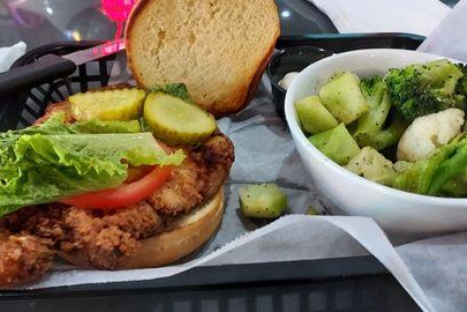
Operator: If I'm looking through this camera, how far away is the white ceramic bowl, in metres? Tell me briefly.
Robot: The depth is 0.541 meters.
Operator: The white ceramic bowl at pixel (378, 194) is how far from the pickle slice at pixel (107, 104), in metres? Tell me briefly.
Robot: Roughly 0.189 meters.
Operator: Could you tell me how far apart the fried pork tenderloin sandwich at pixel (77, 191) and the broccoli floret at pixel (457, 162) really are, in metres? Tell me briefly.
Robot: It's about 0.225 meters.
